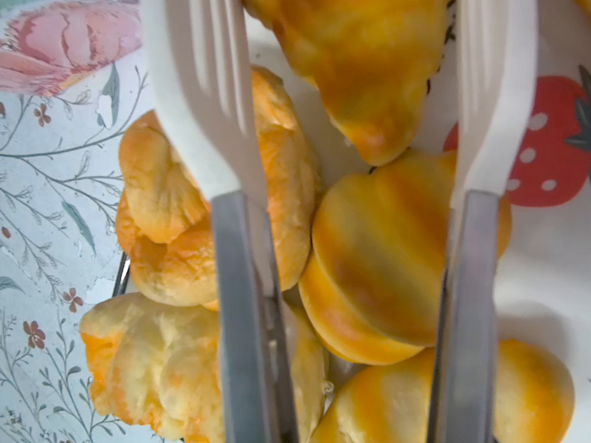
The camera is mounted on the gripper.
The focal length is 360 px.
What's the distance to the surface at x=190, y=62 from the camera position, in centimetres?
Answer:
7.6 centimetres
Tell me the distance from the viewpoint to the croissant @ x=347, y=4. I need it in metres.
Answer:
0.095 metres
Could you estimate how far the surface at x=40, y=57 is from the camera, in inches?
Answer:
7.3 inches
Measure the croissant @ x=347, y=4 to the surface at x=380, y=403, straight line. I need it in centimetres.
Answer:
12.7 centimetres
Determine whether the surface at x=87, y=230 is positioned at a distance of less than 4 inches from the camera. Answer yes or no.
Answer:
no
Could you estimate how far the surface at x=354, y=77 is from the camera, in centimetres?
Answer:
10.2 centimetres
